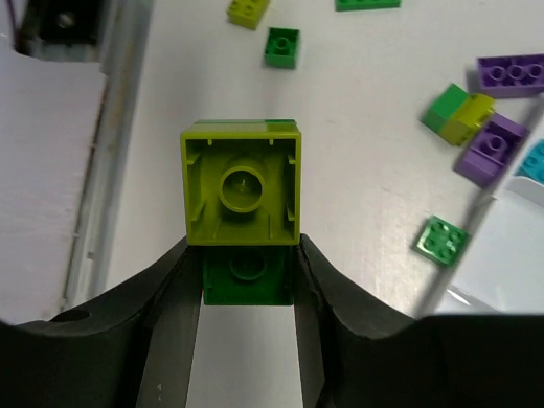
What's the camera's distance to pixel (459, 61)?
(A) 75 centimeters (B) 20 centimeters (C) 39 centimeters
Answer: (C) 39 centimeters
How far from the camera would you say pixel (150, 308) is?
(A) 8 centimeters (B) 15 centimeters (C) 5 centimeters (D) 2 centimeters
Answer: (A) 8 centimeters
Report the point-to-point distance between pixel (150, 308) and pixel (313, 300).
(A) 6 centimeters (B) 3 centimeters (C) 10 centimeters
Answer: (B) 3 centimeters
